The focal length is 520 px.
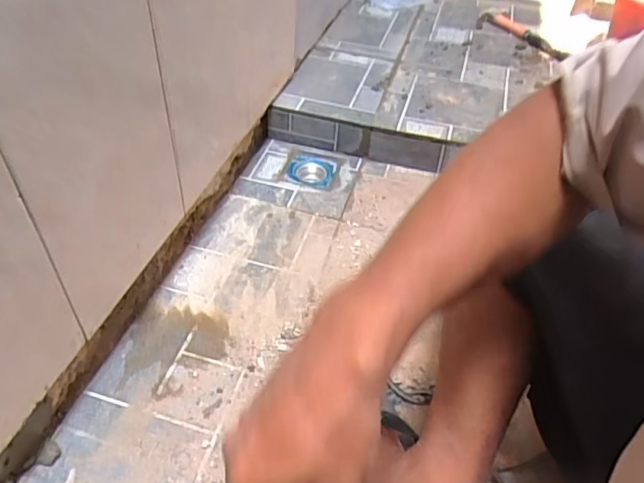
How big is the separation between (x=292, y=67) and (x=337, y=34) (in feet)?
1.02

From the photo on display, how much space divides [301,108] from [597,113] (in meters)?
0.84

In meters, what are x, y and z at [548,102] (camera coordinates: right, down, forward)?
(0.149, -0.092, 0.348)

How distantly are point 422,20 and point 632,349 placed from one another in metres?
1.34

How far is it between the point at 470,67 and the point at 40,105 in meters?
1.11

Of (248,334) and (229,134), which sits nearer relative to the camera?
(248,334)

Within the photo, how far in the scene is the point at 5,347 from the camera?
51.3 cm

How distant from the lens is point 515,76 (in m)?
1.30

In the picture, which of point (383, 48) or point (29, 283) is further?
point (383, 48)

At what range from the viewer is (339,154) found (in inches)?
43.65

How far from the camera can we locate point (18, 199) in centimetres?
47.3

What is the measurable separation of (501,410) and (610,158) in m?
0.28

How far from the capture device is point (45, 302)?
1.806 ft

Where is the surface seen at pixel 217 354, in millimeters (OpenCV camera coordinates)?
(-151, 162, 744)

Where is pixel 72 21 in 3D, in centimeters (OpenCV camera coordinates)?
(-23.9, -21.1, 49.0)

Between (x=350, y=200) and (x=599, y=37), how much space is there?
104.5cm

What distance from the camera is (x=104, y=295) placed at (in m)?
0.67

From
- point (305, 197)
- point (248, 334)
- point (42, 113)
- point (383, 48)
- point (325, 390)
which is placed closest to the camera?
point (325, 390)

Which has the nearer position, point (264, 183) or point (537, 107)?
point (537, 107)

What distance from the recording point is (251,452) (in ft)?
0.94

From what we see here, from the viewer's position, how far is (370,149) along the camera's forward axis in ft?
3.58

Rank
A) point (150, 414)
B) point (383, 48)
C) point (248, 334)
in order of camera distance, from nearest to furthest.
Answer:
point (150, 414) → point (248, 334) → point (383, 48)

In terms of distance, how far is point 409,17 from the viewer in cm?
164.8
